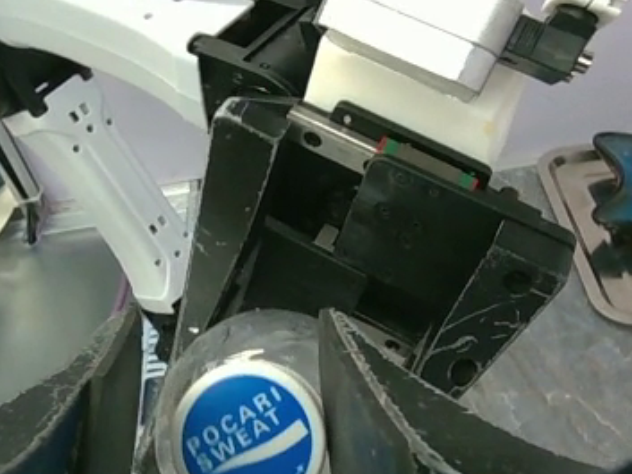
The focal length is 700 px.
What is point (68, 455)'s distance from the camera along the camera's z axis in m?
0.084

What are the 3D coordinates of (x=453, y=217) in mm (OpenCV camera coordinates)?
(39, -6, 204)

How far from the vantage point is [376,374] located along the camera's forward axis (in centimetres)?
10.9

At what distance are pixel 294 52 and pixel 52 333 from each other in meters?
0.568

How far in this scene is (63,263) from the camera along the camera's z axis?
2.718 feet

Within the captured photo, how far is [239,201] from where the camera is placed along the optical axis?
0.210m

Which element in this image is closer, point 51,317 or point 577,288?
point 577,288

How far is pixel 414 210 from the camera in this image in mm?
208

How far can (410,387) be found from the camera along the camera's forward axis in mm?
104

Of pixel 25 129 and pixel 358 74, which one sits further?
pixel 25 129

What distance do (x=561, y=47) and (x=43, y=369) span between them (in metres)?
0.677

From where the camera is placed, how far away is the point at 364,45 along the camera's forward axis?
0.560ft

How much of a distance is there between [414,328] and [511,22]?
12.0 centimetres

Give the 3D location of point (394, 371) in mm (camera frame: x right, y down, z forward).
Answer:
(12, 21, 112)

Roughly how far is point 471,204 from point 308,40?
0.120 m

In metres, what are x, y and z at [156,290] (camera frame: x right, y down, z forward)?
(-0.128, 0.043, 0.553)

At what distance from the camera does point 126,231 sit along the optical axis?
0.527 metres

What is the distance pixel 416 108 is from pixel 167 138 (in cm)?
69.5

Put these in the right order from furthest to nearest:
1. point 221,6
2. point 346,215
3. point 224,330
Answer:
point 221,6 > point 346,215 > point 224,330

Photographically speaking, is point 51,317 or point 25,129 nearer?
point 25,129

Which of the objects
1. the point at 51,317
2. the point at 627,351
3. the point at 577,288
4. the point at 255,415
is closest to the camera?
the point at 255,415

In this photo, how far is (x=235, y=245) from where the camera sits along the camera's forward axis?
215 mm

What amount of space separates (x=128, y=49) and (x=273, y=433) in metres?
0.275
